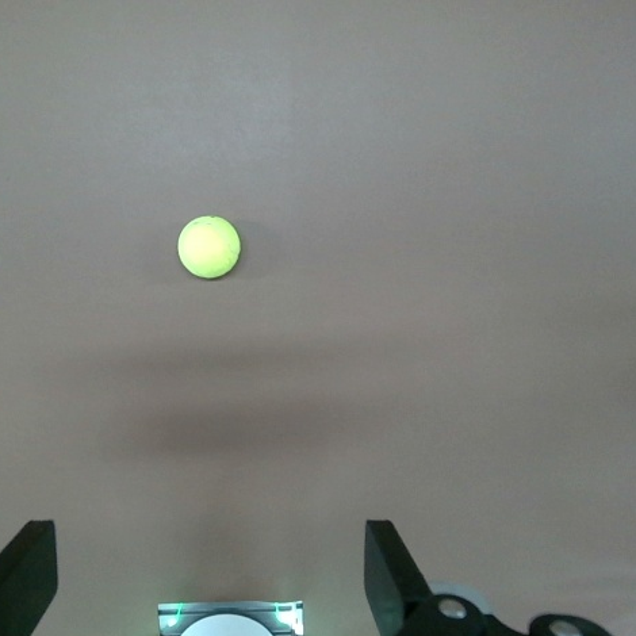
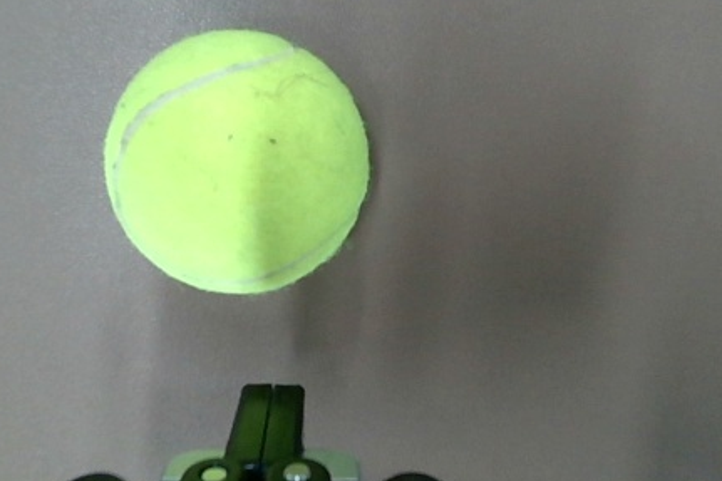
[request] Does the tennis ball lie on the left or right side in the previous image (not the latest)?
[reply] Left
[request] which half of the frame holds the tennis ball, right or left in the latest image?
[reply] Left
